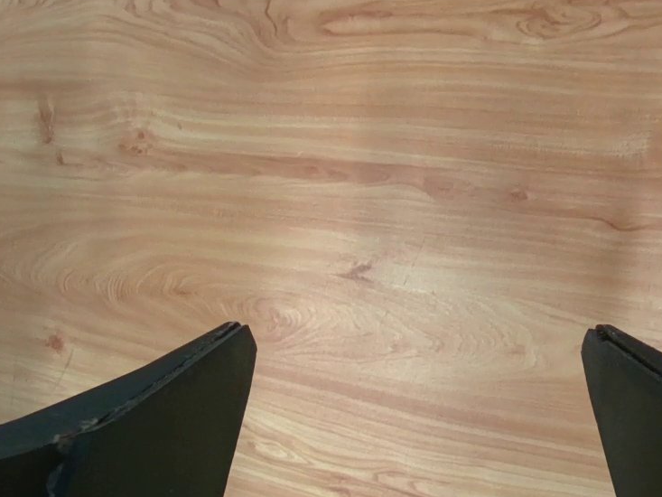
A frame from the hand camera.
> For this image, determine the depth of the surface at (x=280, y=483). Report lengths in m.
0.399
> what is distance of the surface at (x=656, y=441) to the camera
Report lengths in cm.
9.7
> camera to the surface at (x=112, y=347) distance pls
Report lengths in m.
0.460
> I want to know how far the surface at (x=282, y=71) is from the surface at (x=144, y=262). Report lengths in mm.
171
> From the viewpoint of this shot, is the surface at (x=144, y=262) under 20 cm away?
no
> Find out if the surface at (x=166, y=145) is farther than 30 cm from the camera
yes
